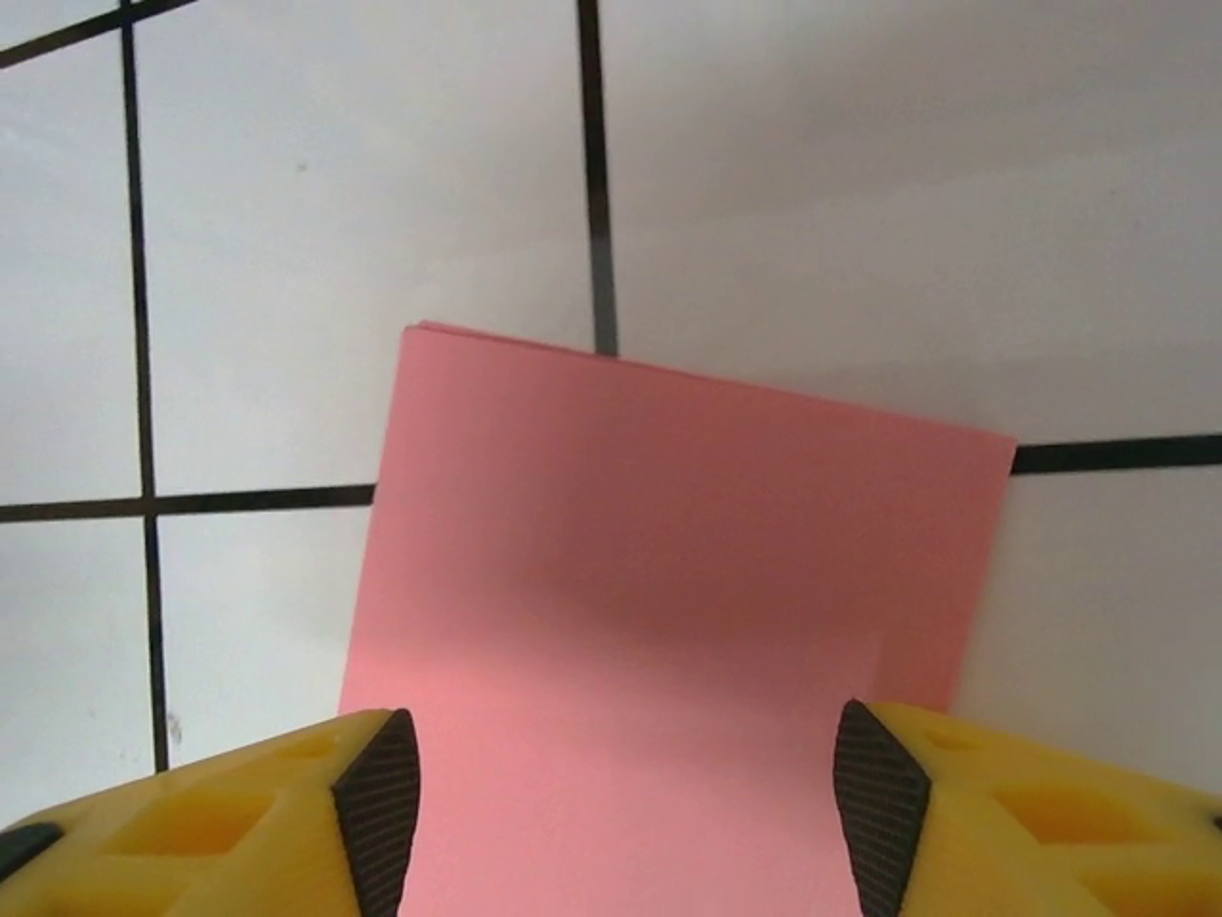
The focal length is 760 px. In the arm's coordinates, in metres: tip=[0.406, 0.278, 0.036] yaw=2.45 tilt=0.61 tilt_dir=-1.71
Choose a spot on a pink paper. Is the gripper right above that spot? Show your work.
Pink paper: at (638, 574)
Where the gripper would land: (677, 699)
Offset right in the picture ~ -0.006 m
Offset up in the picture ~ 0.020 m
Picture right, in the arm's axes = (cos(yaw), sin(yaw)) = (cos(2.45), sin(2.45)) = (-0.770, 0.638)
Picture up, in the arm's axes = (-sin(yaw), cos(yaw)) = (-0.638, -0.770)
Move = offset right * picture right + offset up * picture up = -0.006 * (-0.770, 0.638) + 0.020 * (-0.638, -0.770) = (-0.008, -0.019) m
New position = tip + move = (0.406, 0.278) + (-0.008, -0.019) = (0.398, 0.259) m
Distance to move = sqrt((-0.008)**2 + (-0.019)**2) = 0.021 m
Lined up (within 0.02 m)? 0.021 >= 0.02, so no
